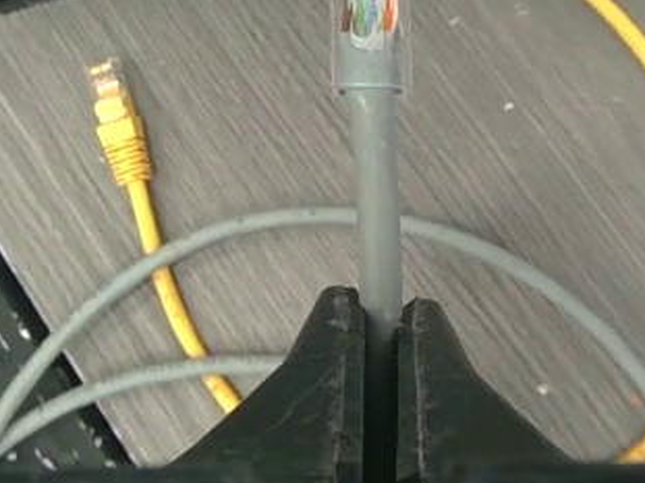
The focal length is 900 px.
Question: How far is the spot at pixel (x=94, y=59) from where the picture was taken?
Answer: The spot at pixel (x=94, y=59) has a depth from the camera of 32.0 centimetres.

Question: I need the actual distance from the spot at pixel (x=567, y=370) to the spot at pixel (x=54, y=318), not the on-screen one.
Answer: The Euclidean distance from the spot at pixel (x=567, y=370) to the spot at pixel (x=54, y=318) measures 17.5 centimetres.

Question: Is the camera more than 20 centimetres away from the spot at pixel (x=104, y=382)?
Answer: yes

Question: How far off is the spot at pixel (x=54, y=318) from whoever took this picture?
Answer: The camera sees the spot at pixel (x=54, y=318) at a depth of 31.8 centimetres.

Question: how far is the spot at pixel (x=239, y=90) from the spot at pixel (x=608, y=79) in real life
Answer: The real-world distance between the spot at pixel (x=608, y=79) and the spot at pixel (x=239, y=90) is approximately 12.6 centimetres.

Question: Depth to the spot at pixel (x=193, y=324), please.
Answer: The spot at pixel (x=193, y=324) has a depth from the camera of 31.1 centimetres.

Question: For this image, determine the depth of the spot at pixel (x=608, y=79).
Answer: From the viewpoint of this photo, the spot at pixel (x=608, y=79) is 29.3 centimetres away.

